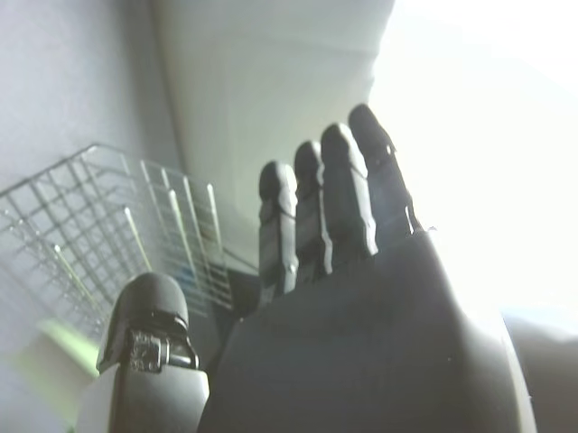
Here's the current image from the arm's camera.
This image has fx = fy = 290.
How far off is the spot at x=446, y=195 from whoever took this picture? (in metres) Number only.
0.406

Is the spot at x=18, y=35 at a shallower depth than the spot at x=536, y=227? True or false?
True

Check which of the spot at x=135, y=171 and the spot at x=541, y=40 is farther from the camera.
spot at x=135, y=171

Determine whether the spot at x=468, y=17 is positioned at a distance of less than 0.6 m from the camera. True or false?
True

